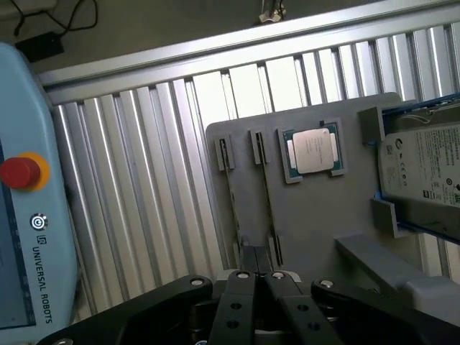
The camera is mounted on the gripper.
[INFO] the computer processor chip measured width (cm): 3.8
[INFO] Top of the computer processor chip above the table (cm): 2.2
